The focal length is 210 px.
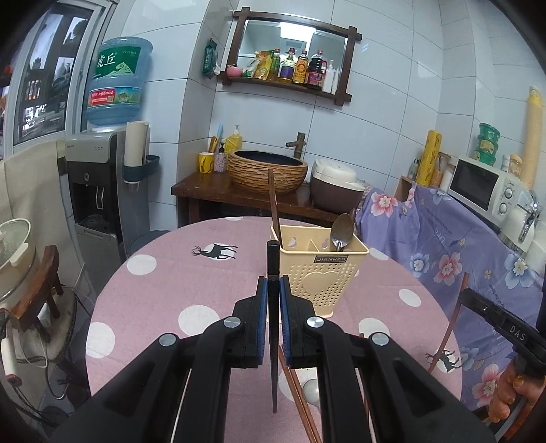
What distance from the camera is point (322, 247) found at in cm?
35.0

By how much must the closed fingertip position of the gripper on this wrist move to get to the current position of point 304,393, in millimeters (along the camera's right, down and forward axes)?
(42, 188, 85)

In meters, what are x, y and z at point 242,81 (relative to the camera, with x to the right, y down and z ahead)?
(-0.172, -0.820, 0.946)

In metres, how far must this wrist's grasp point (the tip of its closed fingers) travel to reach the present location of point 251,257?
0.365

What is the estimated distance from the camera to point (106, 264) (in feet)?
2.427

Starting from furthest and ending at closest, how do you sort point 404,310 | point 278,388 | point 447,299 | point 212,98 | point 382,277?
point 212,98 → point 447,299 → point 382,277 → point 404,310 → point 278,388

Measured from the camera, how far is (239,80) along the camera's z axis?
3.110ft

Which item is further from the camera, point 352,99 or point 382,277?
point 352,99

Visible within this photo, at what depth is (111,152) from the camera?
0.538 meters

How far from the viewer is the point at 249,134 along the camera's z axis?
114.0 cm

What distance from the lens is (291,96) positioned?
3.382 ft

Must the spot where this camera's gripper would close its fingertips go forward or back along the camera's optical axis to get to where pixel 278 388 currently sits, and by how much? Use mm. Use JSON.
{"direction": "forward", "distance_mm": 95}

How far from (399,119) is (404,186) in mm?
457

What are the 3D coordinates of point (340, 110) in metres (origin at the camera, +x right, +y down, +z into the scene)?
(0.397, -0.698, 1.056)

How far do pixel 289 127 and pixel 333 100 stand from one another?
1.057 feet

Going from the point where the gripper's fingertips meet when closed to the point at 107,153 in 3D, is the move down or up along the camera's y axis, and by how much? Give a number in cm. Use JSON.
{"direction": "up", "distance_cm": 29.8}

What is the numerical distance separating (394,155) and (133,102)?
147.7 cm

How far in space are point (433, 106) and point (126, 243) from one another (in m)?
2.008

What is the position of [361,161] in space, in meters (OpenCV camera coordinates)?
(0.554, -0.423, 1.194)

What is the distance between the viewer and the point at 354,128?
1.103m

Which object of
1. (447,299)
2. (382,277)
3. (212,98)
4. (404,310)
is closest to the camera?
(404,310)

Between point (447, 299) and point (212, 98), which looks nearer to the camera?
point (447, 299)

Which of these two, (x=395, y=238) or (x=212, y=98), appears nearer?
(x=395, y=238)

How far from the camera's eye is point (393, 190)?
1270 millimetres

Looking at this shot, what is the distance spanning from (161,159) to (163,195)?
0.178 metres

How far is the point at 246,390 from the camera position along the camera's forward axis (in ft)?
0.707

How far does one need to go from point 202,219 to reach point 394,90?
1385 millimetres
